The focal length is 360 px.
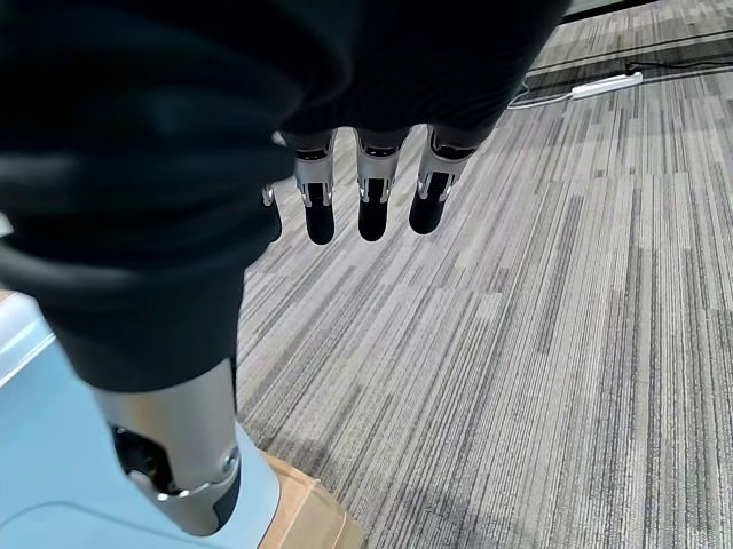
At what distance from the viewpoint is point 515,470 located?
53.4 centimetres

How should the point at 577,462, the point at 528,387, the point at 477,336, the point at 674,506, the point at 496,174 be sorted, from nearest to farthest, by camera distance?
the point at 674,506
the point at 577,462
the point at 528,387
the point at 477,336
the point at 496,174

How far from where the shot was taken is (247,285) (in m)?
1.193

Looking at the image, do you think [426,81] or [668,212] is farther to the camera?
[668,212]

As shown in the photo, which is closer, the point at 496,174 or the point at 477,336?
the point at 477,336

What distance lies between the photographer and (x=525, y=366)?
2.145ft

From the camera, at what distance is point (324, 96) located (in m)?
0.065

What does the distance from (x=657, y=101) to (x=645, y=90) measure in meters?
0.112

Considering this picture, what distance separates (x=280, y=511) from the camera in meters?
0.370

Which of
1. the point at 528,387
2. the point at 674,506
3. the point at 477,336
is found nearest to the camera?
the point at 674,506

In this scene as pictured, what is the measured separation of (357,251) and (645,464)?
822 mm

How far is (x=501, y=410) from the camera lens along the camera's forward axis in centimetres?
60.8

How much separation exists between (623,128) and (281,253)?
46.19 inches

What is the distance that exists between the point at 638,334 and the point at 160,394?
780mm

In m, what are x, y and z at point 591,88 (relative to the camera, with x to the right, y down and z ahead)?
(0.913, -0.778, 1.367)

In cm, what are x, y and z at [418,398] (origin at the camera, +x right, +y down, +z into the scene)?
(12.8, 19.5, 67.4)

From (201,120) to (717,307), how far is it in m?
0.865

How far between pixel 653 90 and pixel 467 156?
5.438 ft

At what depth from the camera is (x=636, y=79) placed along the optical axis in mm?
1322

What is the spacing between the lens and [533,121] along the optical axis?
1391mm

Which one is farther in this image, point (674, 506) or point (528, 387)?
point (528, 387)

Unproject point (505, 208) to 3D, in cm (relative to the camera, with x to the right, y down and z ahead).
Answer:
(44.3, -24.3, 103.1)

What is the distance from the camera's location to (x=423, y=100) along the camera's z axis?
3.05 inches
